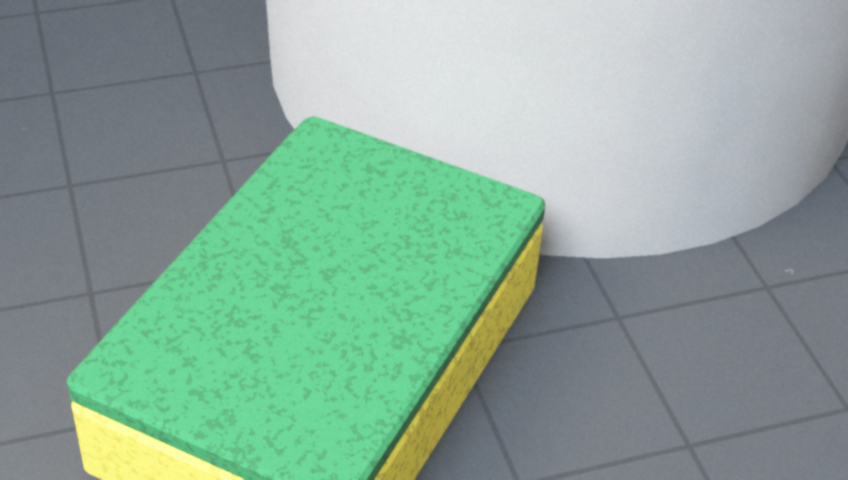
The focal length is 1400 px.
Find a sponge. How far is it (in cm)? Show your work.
Pixel: (314, 321)
Opposite edges: (183, 252), (451, 419)
Size in pixels = sqrt((451 - 183)^2 + (419 - 252)^2) = 316 px
Real size ≈ 6.6 cm
Depth = focal length * real size / size in pixels = 1400 * 6.6 / 316 = 29.2 cm
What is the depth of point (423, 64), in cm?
31.2
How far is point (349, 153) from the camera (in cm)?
31.9
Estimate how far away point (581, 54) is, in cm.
29.6
